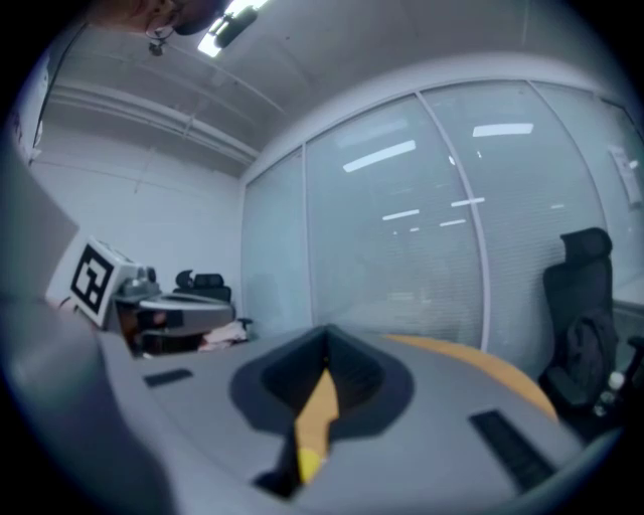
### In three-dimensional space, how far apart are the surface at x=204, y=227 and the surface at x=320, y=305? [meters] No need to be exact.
Around 1.7 metres.

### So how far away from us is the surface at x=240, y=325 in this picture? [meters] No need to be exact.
About 1.4 metres from the camera.

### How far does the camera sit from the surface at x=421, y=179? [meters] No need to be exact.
Somewhere near 0.7 metres.

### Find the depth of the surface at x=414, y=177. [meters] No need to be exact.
It's roughly 0.8 metres from the lens.

